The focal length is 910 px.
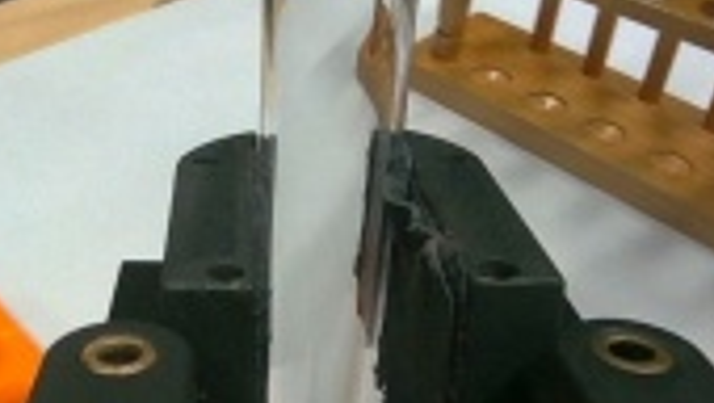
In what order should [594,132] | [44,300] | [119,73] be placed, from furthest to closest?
[119,73], [594,132], [44,300]

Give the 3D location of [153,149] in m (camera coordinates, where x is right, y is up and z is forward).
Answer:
(-0.092, 0.024, 0.402)

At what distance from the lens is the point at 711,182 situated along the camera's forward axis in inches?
15.34

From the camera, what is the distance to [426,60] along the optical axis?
17.71 inches

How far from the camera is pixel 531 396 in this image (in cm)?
7.8

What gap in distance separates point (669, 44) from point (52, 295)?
10.96 inches

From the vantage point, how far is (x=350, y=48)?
77mm

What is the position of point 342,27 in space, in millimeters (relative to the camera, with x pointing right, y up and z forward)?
(-1, 15, 76)

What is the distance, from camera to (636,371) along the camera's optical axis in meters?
0.071

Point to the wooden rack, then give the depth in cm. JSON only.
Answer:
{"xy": [690, 98], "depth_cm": 46.2}

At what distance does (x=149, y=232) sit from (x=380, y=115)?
29.1 cm

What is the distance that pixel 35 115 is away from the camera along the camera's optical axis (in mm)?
412

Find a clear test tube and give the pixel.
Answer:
(325, 199)

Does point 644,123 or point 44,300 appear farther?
point 644,123

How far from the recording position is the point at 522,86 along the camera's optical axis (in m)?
0.437

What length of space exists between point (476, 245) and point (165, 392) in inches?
1.16

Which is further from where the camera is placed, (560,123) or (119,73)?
(119,73)

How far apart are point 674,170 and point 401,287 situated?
332mm

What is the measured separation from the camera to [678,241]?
0.382 m
